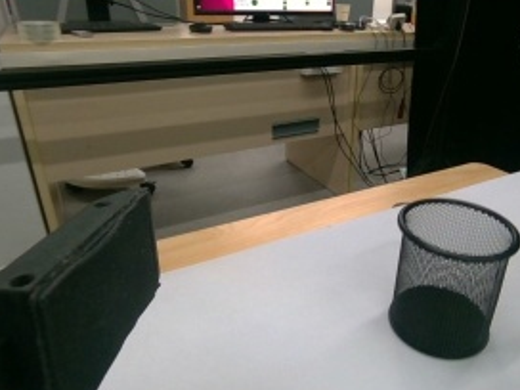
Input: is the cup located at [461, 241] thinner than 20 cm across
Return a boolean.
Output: true
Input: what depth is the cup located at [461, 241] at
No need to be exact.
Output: 35 cm
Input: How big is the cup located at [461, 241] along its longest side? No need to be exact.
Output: 13 cm
